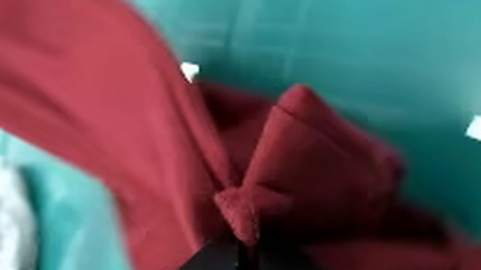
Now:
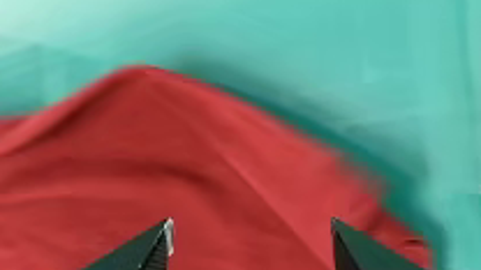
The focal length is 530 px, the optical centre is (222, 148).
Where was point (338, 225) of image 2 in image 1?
on the gripper
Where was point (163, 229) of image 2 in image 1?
on the gripper
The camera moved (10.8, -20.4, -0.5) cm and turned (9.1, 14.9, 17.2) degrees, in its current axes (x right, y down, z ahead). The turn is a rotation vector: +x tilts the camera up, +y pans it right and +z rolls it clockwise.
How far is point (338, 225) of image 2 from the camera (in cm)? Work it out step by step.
In image 1: it moves with the camera, so can't triangulate
Depth by eye ≈ 18.8 cm
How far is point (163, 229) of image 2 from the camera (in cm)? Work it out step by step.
In image 1: it moves with the camera, so can't triangulate
Depth by eye ≈ 18.6 cm
